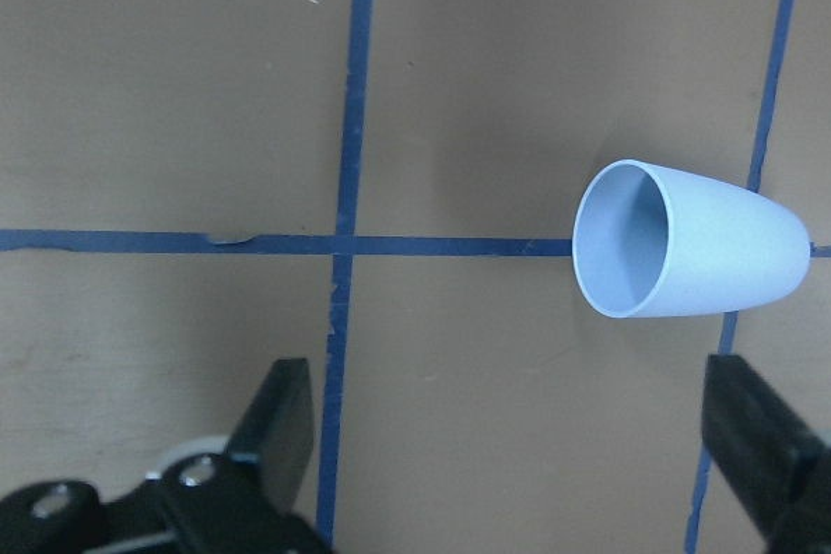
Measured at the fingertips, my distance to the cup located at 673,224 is 0.157 m.
